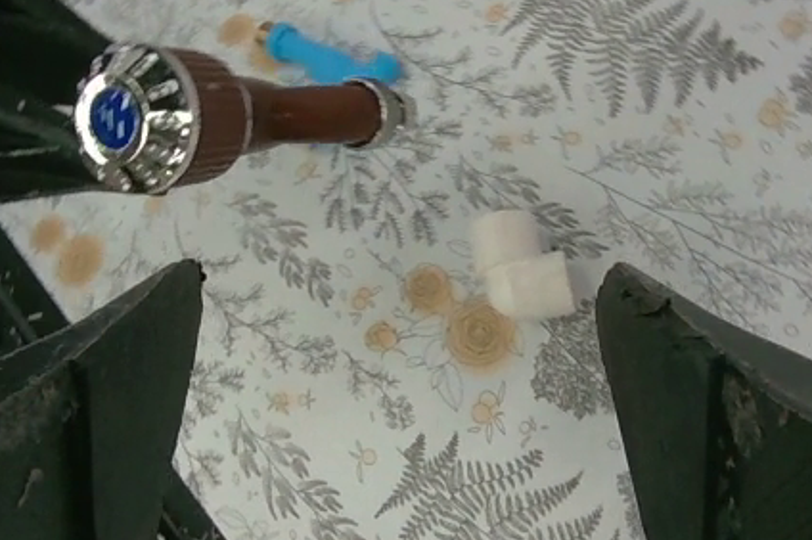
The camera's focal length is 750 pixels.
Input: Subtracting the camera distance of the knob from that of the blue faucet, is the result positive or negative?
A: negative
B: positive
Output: B
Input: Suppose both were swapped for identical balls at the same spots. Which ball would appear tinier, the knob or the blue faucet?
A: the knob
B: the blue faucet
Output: B
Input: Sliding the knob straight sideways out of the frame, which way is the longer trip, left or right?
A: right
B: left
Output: A
